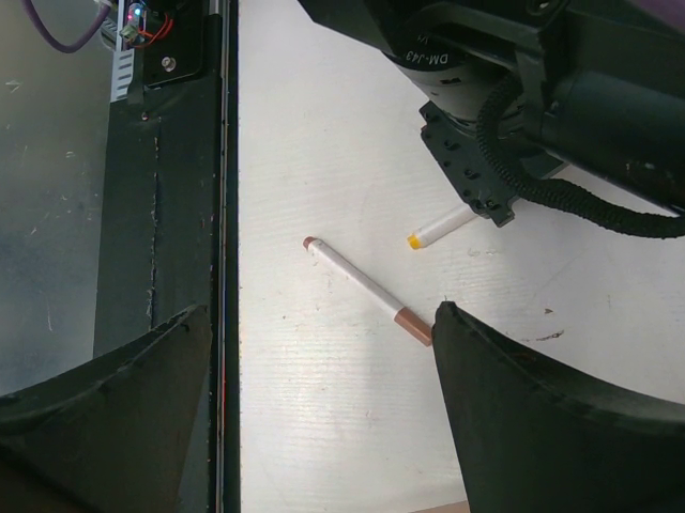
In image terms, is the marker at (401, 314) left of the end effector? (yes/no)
No
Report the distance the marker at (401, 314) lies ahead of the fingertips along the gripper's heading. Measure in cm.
10.1
